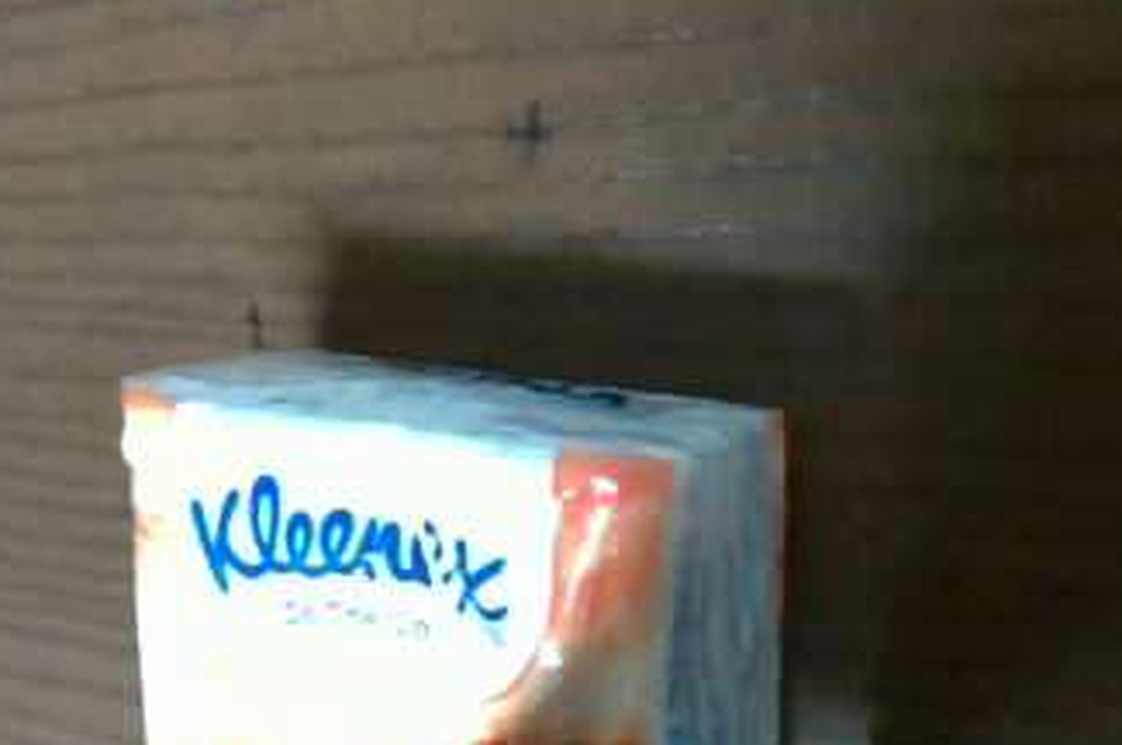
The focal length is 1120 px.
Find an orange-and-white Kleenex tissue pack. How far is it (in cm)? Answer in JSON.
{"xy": [460, 553], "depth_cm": 8.3}
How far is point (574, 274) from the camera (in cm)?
10.5
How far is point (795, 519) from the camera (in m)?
0.101
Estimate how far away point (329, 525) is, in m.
0.087
